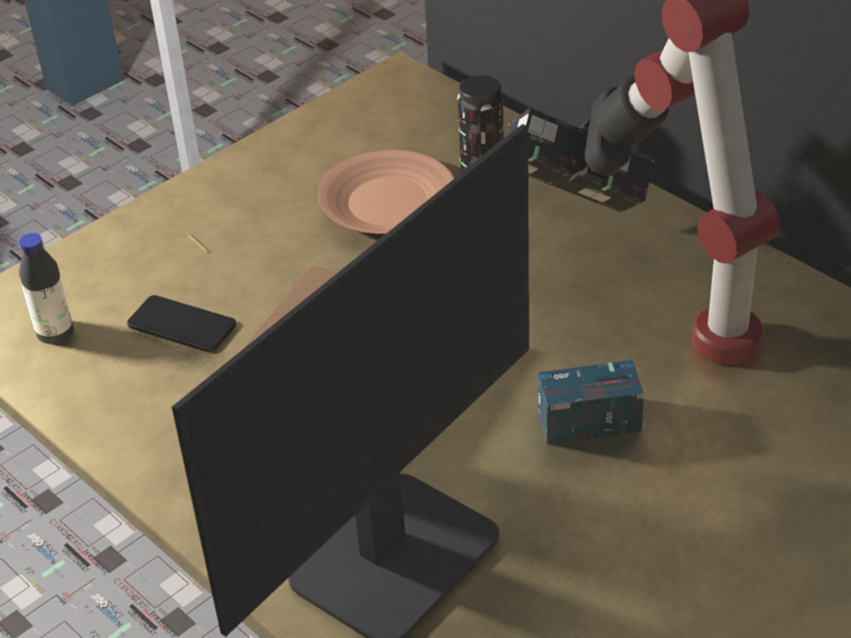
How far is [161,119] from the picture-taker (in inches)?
165.37

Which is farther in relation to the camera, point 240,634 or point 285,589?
point 240,634

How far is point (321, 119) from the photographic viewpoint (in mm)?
2583

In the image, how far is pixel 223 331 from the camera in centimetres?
219.5

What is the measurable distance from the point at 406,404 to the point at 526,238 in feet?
0.79

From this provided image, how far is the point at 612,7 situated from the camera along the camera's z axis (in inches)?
94.22

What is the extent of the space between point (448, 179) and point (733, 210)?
56.4 cm

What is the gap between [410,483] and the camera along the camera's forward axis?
1964mm

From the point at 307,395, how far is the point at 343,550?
36.1 centimetres

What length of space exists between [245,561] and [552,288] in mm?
777

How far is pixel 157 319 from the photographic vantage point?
2220 mm

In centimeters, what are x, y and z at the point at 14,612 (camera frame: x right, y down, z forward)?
(-77.1, 55.1, 299.4)

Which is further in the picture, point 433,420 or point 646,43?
point 646,43

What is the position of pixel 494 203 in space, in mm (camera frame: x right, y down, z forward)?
(76, -126, 1737)

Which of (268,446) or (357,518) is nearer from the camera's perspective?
(268,446)

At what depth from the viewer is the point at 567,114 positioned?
2598 millimetres

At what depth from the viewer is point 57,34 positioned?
411.9 cm
